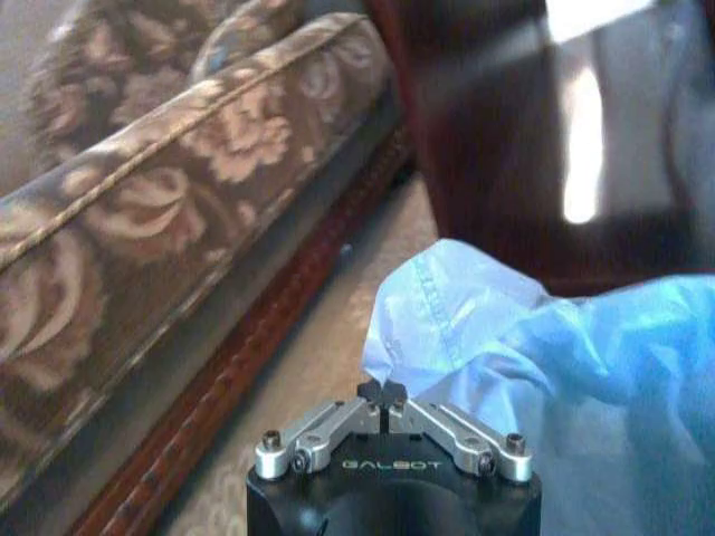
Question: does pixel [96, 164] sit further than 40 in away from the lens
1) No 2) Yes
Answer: 1)

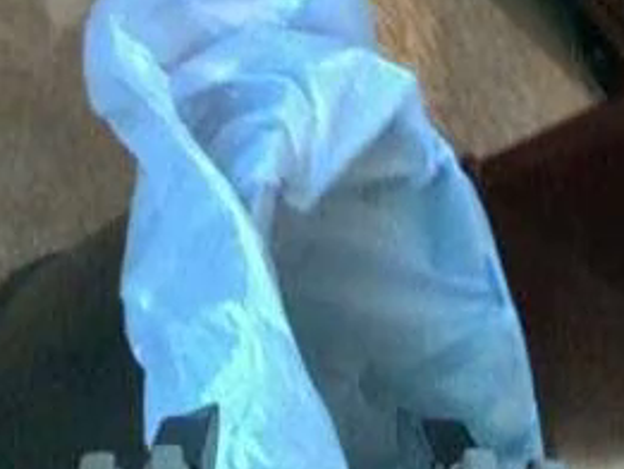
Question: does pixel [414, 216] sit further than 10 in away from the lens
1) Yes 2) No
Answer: 1)

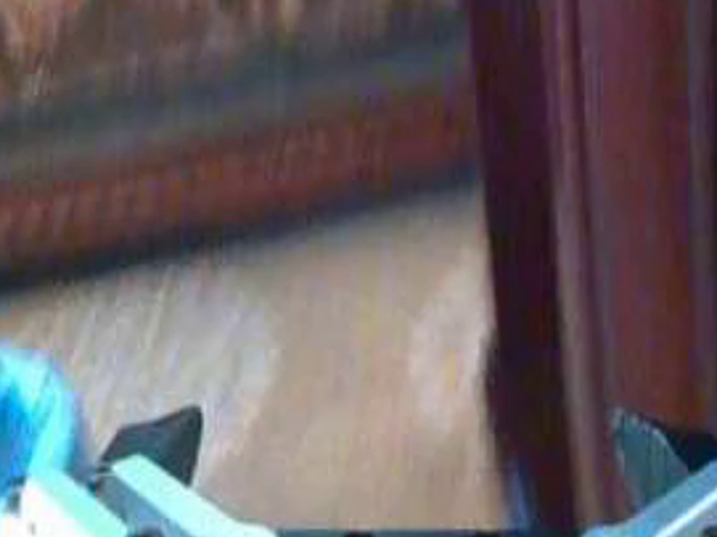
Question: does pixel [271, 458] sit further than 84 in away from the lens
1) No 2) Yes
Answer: 1)

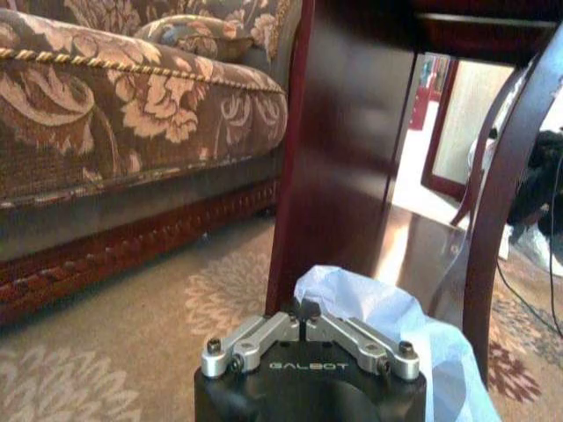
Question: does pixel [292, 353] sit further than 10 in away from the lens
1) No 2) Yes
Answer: 1)

